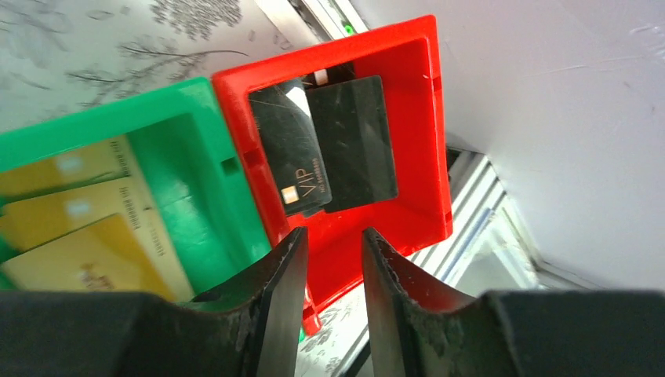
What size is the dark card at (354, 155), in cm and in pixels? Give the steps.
Actual size ~ 8.3 cm
Endpoints: (343, 82), (362, 205)
Size in pixels = sqrt((362 - 343)**2 + (205 - 82)**2) = 124 px
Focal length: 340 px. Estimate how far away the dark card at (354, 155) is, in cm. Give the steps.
Distance = focal length * actual size / size in pixels = 340 * 8.3 / 124 = 22.8 cm
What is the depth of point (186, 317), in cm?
4.0
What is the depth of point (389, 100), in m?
0.214
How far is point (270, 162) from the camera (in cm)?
21.1
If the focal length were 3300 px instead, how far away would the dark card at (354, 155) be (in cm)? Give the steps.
Distance = focal length * actual size / size in pixels = 3300 * 8.3 / 124 = 220.9 cm
